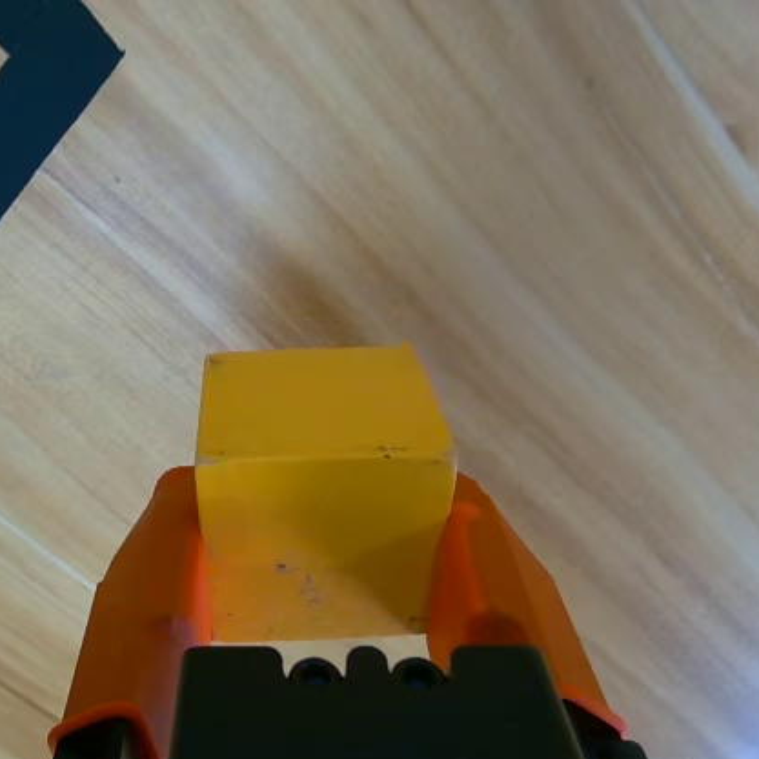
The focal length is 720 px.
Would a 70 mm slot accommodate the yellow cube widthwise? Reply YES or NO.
YES

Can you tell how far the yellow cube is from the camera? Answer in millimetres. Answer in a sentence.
It's roughly 117 mm from the lens.

